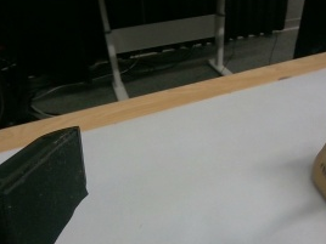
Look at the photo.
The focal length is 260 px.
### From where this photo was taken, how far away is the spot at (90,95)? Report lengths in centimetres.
Estimated at 177.4 centimetres.

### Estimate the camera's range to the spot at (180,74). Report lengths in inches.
It's roughly 75.4 inches from the lens.

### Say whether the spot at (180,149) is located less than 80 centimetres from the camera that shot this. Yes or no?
Yes.

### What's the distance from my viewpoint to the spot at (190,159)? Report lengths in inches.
Somewhere near 12.9 inches.

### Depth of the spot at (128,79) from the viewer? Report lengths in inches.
Around 75.2 inches.

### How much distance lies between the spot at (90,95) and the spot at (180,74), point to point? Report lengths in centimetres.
Just about 63.9 centimetres.

